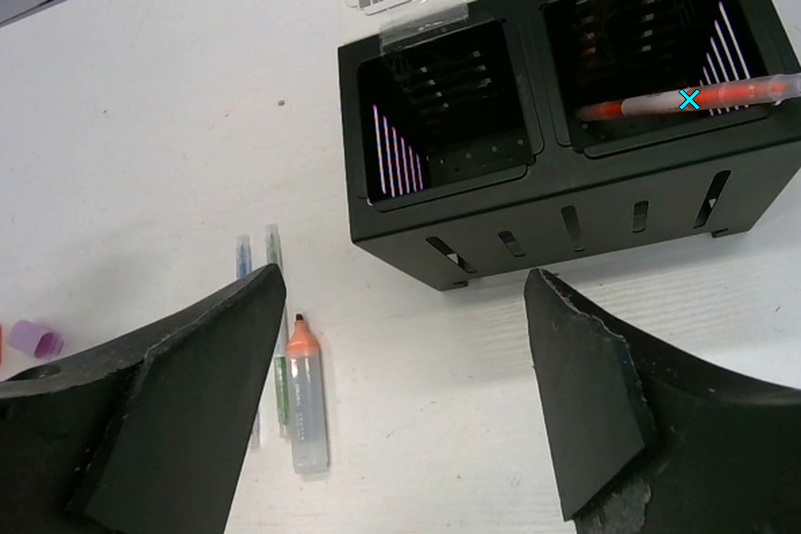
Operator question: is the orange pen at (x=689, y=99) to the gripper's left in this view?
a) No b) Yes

a) No

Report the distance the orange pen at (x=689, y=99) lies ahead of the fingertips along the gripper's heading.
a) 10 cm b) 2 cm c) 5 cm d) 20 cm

a) 10 cm

